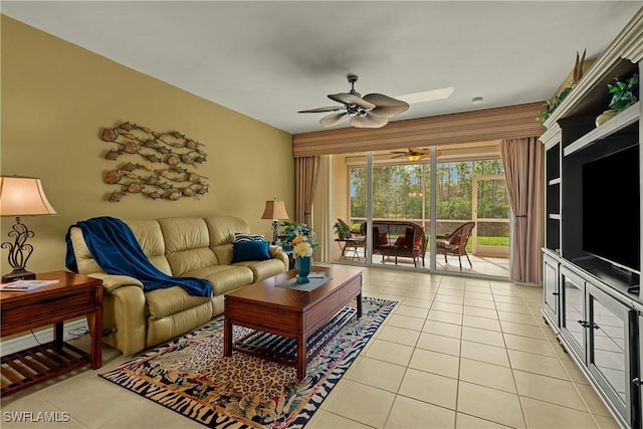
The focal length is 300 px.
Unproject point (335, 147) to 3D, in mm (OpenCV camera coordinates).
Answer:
(266, -1320, 5871)

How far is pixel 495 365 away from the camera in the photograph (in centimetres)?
230

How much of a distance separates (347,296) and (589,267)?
1918 millimetres

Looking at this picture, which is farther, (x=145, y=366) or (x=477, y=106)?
(x=477, y=106)

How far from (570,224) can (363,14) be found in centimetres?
250

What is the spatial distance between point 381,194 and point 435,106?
1946 mm

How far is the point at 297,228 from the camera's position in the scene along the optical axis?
3.04m

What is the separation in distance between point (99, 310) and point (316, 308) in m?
1.64

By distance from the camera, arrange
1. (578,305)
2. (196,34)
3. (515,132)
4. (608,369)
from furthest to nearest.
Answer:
(515,132)
(196,34)
(578,305)
(608,369)

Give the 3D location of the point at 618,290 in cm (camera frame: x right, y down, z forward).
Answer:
(163, 42, 165)

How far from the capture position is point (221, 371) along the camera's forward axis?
221cm

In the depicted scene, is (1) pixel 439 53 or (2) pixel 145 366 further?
(1) pixel 439 53

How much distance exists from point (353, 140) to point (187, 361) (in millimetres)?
4540

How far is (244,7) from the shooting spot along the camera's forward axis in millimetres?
2275

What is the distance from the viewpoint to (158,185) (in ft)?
11.9

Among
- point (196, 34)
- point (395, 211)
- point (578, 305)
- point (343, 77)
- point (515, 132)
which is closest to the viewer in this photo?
point (578, 305)

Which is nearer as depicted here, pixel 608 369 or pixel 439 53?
pixel 608 369

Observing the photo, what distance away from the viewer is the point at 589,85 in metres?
1.97

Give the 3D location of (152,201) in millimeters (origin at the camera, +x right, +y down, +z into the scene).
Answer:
(-2044, -158, 3615)

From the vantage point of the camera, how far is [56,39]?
272 cm

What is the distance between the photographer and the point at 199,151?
4.15 metres

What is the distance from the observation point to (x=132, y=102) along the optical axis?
335 centimetres

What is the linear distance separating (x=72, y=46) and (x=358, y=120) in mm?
2882
